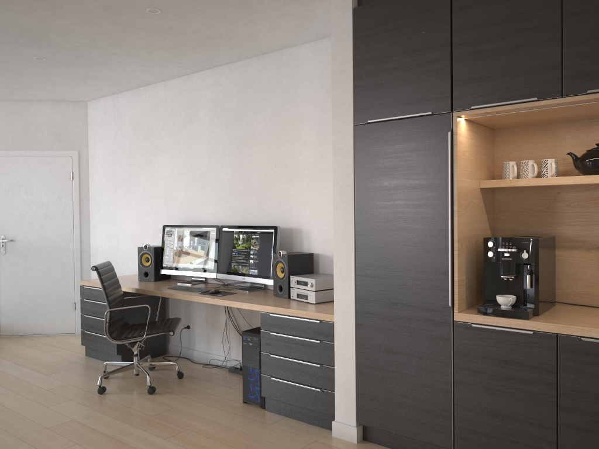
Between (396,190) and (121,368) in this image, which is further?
(121,368)

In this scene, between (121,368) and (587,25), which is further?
(121,368)

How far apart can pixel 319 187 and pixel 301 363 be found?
1340 mm

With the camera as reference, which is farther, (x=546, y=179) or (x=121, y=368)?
(x=121, y=368)

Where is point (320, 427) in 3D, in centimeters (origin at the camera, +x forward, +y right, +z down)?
(334, 13, 130)

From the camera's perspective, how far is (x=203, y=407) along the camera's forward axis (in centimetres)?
370

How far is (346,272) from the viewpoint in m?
3.13

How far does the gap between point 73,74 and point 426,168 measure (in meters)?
3.63

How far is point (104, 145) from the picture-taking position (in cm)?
581

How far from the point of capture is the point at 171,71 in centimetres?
476

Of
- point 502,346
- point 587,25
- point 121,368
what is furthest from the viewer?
point 121,368

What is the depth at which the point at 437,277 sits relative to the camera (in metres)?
2.77

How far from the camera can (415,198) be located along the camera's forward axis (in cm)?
284

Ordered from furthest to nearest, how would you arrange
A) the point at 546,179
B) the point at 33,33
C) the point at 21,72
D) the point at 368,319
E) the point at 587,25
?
the point at 21,72 > the point at 33,33 > the point at 368,319 > the point at 546,179 > the point at 587,25

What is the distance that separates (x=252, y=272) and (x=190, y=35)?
1872 mm

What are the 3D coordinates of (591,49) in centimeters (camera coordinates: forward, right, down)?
(230, 129, -78)

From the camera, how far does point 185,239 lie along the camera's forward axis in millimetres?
4748

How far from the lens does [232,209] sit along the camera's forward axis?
457 centimetres

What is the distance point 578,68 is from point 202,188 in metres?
3.31

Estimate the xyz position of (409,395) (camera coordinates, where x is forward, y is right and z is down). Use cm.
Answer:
(289, 61, 95)

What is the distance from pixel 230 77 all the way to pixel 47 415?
9.86 ft

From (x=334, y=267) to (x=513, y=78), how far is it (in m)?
1.44

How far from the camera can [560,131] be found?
292 centimetres
